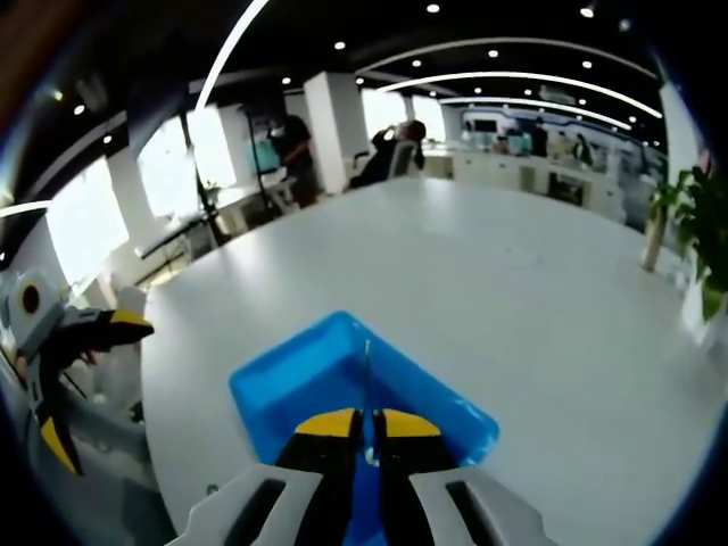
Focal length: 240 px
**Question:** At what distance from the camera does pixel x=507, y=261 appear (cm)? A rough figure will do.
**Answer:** Approx. 36 cm.

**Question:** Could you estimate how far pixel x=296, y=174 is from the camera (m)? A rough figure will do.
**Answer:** Approx. 2.26 m.

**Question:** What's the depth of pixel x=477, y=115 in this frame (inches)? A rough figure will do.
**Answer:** Approx. 158 in.

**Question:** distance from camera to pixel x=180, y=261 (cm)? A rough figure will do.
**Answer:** Approx. 291 cm.

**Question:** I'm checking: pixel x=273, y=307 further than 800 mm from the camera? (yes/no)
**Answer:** No.

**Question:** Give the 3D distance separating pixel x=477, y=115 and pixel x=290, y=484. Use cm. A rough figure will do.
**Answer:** Approx. 621 cm.

